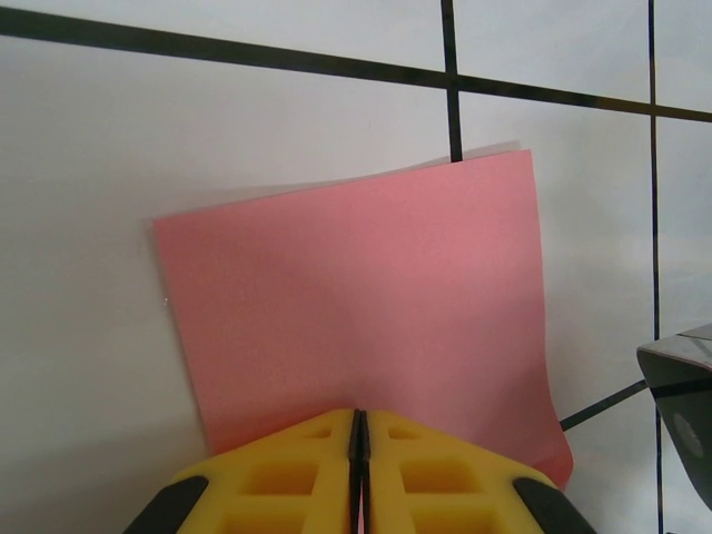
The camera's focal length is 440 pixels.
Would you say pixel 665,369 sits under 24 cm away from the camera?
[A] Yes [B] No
[A] Yes

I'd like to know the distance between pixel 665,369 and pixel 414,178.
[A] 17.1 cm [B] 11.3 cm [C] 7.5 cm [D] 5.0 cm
[C] 7.5 cm

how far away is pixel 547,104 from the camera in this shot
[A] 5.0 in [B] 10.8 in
[A] 5.0 in

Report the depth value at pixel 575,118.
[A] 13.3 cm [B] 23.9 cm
[A] 13.3 cm

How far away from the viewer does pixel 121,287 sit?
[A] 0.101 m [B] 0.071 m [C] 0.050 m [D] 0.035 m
[B] 0.071 m

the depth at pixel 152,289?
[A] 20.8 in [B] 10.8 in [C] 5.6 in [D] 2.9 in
[D] 2.9 in

